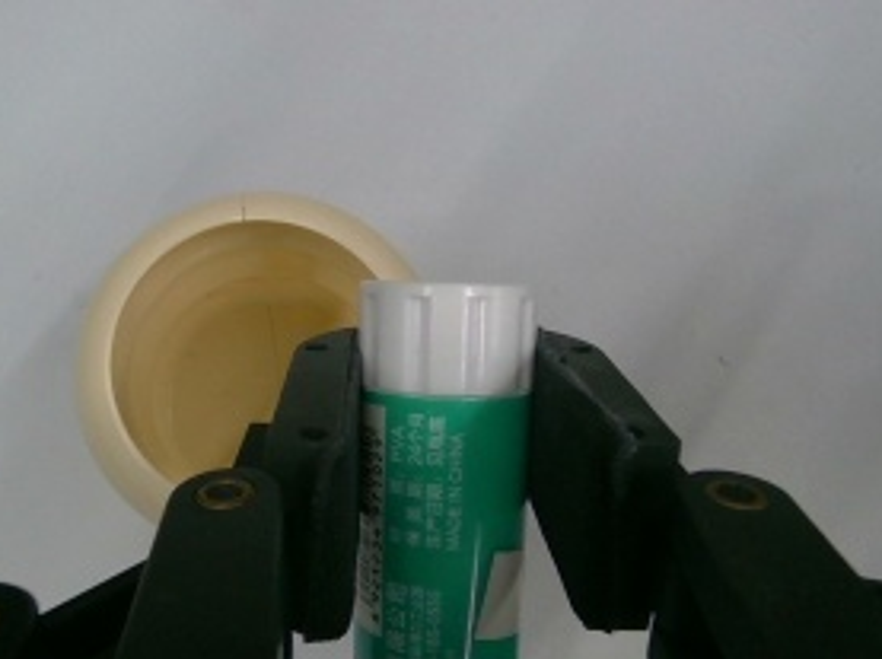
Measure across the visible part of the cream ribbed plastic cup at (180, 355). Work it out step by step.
Actual size ≈ 9.2 cm
Opposite edges: (92, 447), (326, 204)
Size in the image = √((326 - 92)² + (447 - 204)²) = 337 px
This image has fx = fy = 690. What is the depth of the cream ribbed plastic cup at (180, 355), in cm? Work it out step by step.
Distance = focal length · actual size / size in the image = 690 · 9.2 / 337 = 18.8 cm
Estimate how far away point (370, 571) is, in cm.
9.9
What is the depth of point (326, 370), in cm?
9.8
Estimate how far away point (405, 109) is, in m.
0.30
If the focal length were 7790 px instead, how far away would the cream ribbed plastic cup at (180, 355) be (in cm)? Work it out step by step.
Distance = focal length · actual size / size in the image = 7790 · 9.2 / 337 = 212.7 cm
